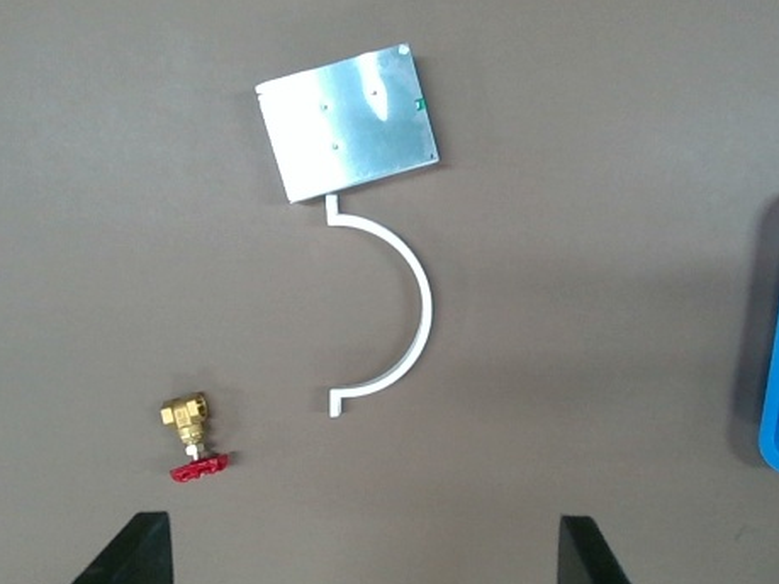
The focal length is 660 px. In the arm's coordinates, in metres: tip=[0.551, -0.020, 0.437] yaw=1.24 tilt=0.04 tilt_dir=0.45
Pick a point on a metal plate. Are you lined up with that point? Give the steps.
Metal plate: pixel (350, 124)
Going straight down, the gripper lands at: (381, 315)
Offset right in the picture ≈ -0.021 m
Offset up in the picture ≈ 0.164 m
Picture right, in the arm's axes = (cos(yaw), sin(yaw)) = (cos(1.24), sin(1.24)) = (0.325, 0.946)
Picture up, in the arm's axes = (-sin(yaw), cos(yaw)) = (-0.946, 0.325)
Move = offset right · picture right + offset up · picture up = -0.021 · (0.325, 0.946) + 0.164 · (-0.946, 0.325) = (-0.162, 0.033) m
Target = tip + move = (0.551, -0.020) + (-0.162, 0.033) = (0.389, 0.013) m
Length of the move = √((-0.162)² + 0.033²) = 0.165 m
Lined up (within 0.02 m)? 0.165 ≥ 0.02, so no
